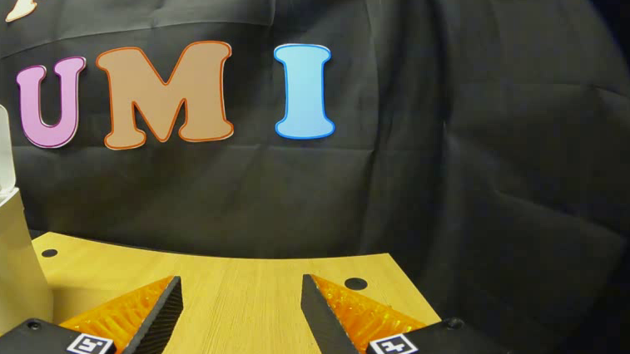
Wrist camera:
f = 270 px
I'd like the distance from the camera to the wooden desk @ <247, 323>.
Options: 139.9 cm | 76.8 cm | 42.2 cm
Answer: 42.2 cm
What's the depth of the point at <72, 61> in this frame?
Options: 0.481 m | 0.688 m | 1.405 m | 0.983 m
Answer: 0.481 m
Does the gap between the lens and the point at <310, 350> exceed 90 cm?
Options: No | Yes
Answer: No
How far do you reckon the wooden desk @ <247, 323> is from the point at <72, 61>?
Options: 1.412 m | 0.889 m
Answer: 0.889 m
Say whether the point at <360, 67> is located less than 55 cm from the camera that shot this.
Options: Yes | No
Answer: No
